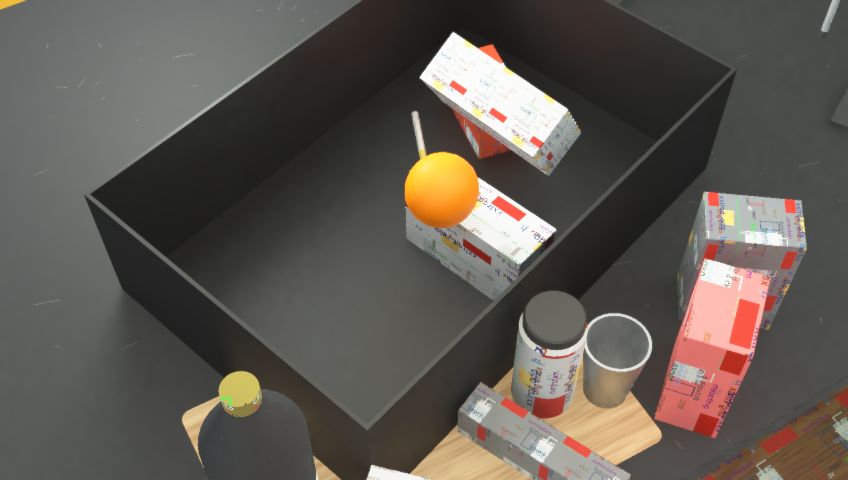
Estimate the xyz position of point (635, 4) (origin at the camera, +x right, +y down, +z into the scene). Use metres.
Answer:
(0.301, -0.336, 1.516)

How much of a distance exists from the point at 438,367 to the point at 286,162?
45.5 cm

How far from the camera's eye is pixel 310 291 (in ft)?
3.983

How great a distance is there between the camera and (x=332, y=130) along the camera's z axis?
1.365 meters

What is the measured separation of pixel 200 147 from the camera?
1.182m

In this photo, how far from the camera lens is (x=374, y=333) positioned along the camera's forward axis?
1.180 meters

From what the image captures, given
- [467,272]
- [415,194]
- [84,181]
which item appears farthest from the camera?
[84,181]

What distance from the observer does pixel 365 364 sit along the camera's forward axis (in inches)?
45.50

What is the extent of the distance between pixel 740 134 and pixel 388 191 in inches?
18.08

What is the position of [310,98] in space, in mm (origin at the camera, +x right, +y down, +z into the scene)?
(-138, -172, 1294)

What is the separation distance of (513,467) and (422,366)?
150mm

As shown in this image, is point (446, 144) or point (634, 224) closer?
point (634, 224)

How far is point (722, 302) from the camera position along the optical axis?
1.010 m

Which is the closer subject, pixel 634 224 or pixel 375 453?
pixel 375 453

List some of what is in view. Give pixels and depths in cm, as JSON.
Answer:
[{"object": "box", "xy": [713, 347], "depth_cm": 98.4}]

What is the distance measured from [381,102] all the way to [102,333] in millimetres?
465

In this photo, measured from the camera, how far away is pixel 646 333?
3.510 ft

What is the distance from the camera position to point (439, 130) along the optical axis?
1.365 m
